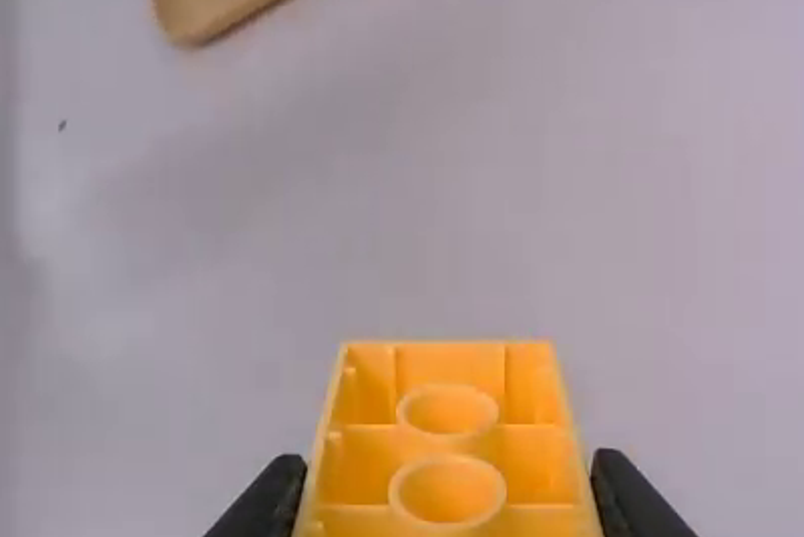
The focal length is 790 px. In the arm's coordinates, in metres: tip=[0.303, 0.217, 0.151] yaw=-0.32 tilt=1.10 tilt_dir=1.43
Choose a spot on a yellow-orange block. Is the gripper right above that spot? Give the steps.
Yellow-orange block: pixel (447, 529)
Going straight down, the gripper lands at: (452, 497)
Error right in the image ≈ 0.003 m
Error up in the image ≈ -0.006 m
Image right, in the arm's axes = (cos(yaw), sin(yaw)) = (cos(-0.32), sin(-0.32)) = (0.949, -0.315)
Image up, in the arm's axes = (-sin(yaw), cos(yaw)) = (0.315, 0.949)
Move = error right * image right + error up * image up = 0.003 * (0.949, -0.315) + (-0.006) * (0.315, 0.949) = (0.001, -0.007) m
New position = tip + move = (0.303, 0.217) + (0.001, -0.007) = (0.304, 0.210) m
Distance to move = sqrt(0.001^2 + (-0.007)^2) = 0.007 m
Lined up (within 0.02 m)? 0.007 < 0.02, so yes
